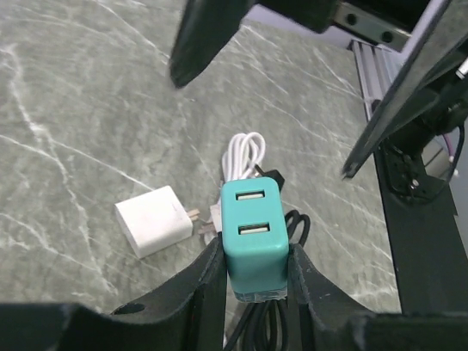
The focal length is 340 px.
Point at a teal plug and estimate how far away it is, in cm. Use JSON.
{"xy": [255, 238], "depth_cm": 12.9}
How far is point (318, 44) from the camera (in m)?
0.649
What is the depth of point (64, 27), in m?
0.468
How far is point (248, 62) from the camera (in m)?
0.551
